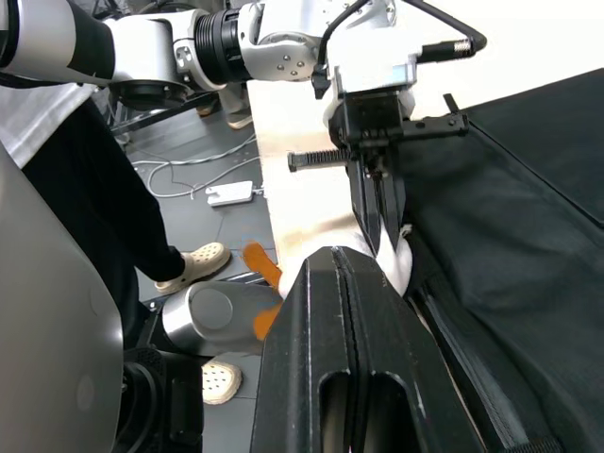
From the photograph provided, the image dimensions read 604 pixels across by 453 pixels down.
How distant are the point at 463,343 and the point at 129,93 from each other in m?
0.310

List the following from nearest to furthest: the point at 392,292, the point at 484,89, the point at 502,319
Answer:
the point at 392,292 < the point at 502,319 < the point at 484,89

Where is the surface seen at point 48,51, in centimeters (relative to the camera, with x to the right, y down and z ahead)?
(-17.7, -12.2, 25.7)

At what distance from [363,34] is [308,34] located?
0.075 meters

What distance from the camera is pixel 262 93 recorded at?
46.0 centimetres

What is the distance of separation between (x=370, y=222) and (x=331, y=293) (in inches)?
7.10

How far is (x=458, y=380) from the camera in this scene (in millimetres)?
203

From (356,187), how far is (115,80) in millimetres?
217

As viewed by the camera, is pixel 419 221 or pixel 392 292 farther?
pixel 419 221

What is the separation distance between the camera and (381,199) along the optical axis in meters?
0.249

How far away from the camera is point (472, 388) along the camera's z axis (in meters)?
0.197

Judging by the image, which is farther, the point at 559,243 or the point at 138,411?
the point at 138,411

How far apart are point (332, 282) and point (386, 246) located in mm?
172

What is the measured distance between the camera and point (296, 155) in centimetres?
27.4

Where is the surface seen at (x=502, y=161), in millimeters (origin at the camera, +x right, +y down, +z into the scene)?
(142, -45, 259)

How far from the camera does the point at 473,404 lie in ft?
0.635

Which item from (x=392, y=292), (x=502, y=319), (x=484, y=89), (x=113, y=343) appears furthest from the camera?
(x=484, y=89)

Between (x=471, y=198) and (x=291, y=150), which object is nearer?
(x=471, y=198)

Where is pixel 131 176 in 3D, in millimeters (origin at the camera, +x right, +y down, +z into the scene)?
(-386, -113, 845)

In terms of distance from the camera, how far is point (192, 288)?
0.443 m

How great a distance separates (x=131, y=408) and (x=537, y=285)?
31.8 centimetres

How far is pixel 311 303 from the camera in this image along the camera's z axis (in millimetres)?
70

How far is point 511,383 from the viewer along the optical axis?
185 millimetres
